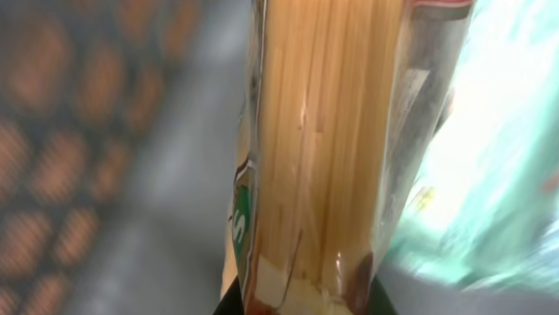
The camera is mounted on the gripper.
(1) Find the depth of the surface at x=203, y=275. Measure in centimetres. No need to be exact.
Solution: 17
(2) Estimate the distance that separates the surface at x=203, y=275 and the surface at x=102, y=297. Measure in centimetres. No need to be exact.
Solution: 6
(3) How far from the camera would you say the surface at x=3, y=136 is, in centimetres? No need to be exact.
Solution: 12
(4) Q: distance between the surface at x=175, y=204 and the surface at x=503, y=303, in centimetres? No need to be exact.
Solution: 16
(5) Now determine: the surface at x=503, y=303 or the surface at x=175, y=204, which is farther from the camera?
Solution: surface at x=175, y=204
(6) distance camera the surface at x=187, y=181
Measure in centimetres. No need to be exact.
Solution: 17
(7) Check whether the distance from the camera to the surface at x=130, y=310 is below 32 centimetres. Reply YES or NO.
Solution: YES
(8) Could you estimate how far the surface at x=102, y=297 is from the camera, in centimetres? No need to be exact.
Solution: 18
